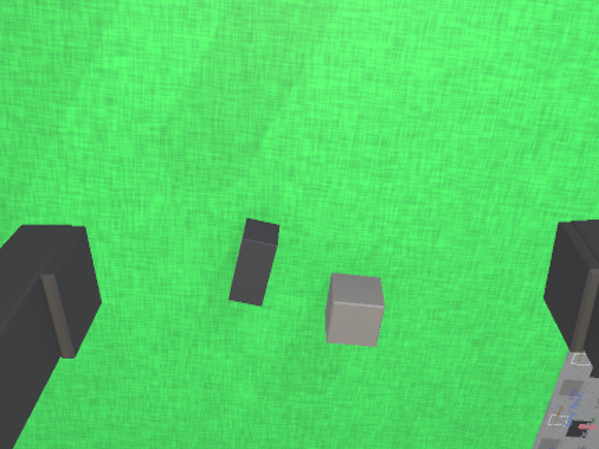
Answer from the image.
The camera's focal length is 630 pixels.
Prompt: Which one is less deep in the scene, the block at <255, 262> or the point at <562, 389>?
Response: block at <255, 262>

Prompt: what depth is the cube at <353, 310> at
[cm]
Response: 54.5

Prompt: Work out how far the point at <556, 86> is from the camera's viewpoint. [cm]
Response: 48.7

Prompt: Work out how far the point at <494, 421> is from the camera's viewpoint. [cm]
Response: 67.2

